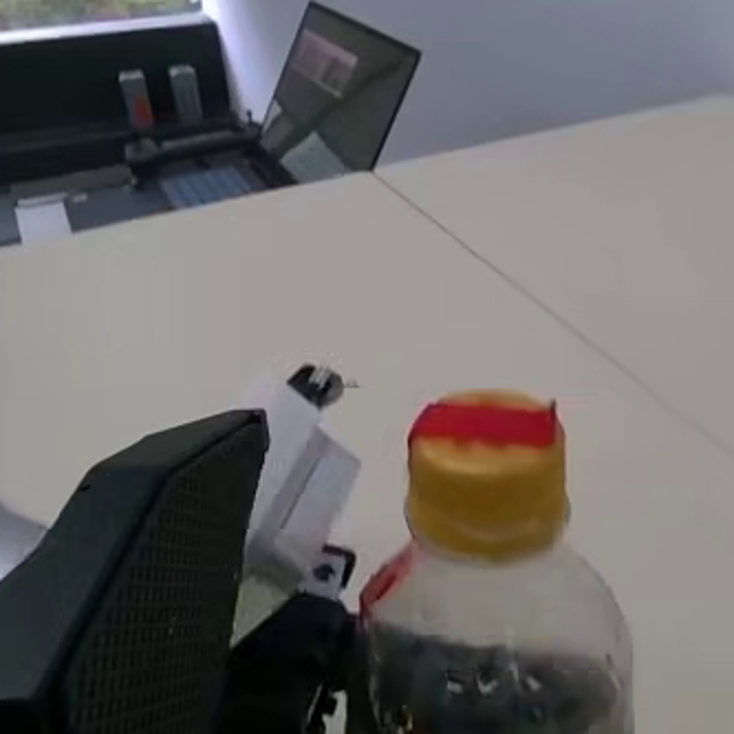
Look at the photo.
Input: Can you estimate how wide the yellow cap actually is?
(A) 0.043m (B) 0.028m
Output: B
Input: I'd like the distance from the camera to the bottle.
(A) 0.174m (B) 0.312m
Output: A
